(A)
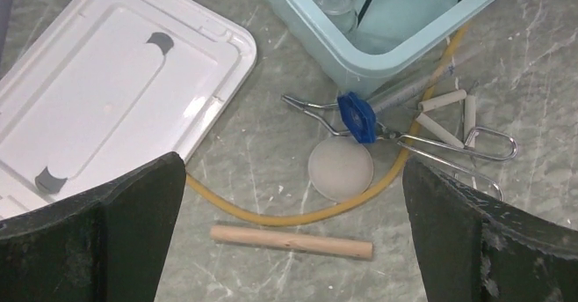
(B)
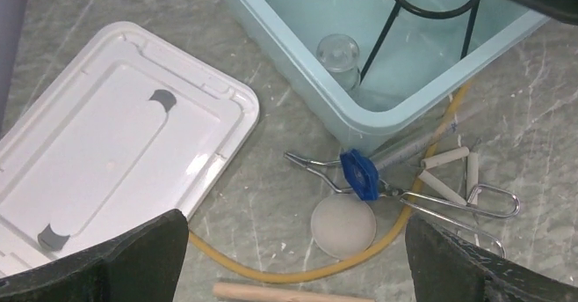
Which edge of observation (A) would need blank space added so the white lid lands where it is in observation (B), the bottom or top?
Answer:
top
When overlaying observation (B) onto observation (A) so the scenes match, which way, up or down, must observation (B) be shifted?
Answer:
up
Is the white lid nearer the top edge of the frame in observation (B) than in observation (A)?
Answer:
no
